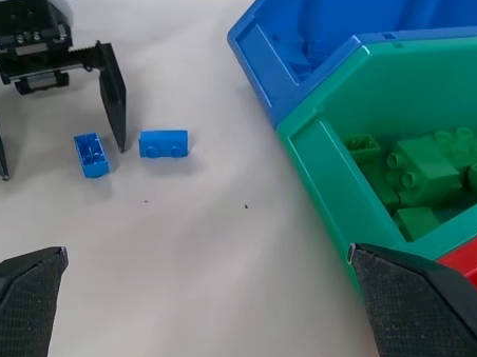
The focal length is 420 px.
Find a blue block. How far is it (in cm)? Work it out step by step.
Location: (89, 146)
Edges: (79, 159), (103, 151)
Size in pixels = √((103 - 79)² + (159 - 151)²) = 25 px
Physical size ≈ 1.5 cm
Distance from the camera = focal length · physical size / size in pixels = 420 · 1.5 / 25 = 25.2 cm
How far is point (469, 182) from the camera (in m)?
0.236
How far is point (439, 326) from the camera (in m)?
0.069
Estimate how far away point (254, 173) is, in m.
0.266
